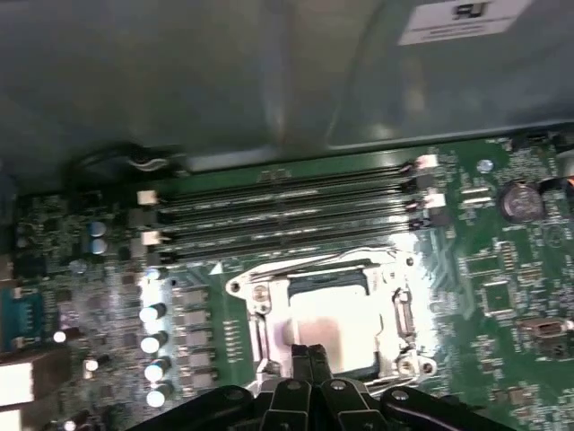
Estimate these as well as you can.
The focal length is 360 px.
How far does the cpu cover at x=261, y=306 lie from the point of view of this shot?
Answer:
Somewhere near 18.4 cm.
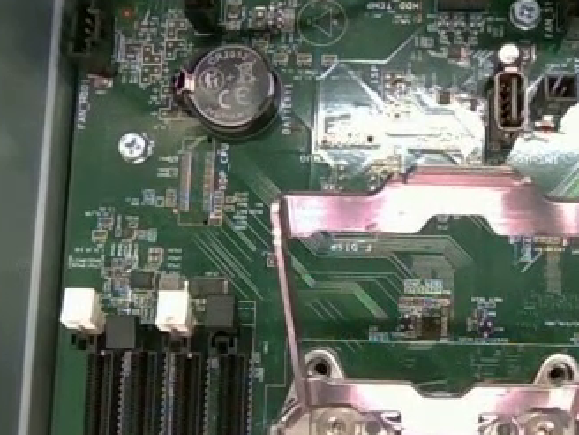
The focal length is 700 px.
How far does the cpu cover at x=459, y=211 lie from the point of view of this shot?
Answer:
Somewhere near 10.9 cm.
